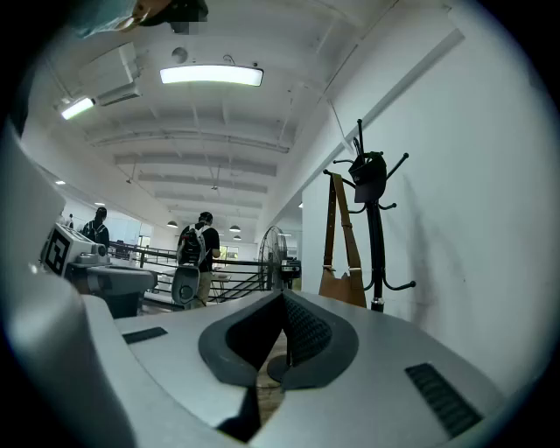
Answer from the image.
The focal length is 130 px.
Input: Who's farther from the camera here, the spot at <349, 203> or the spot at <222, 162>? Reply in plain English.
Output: My answer is the spot at <222, 162>.
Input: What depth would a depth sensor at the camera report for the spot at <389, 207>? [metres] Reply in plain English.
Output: About 0.50 m.
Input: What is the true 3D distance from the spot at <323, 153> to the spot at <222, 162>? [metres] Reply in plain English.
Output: Around 2.91 m, point to point.
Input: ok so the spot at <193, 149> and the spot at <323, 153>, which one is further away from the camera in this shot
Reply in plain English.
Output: The spot at <193, 149> is more distant.
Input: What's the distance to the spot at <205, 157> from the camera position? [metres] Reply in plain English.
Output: Roughly 3.08 m.
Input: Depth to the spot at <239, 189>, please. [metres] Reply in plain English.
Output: About 4.10 m.
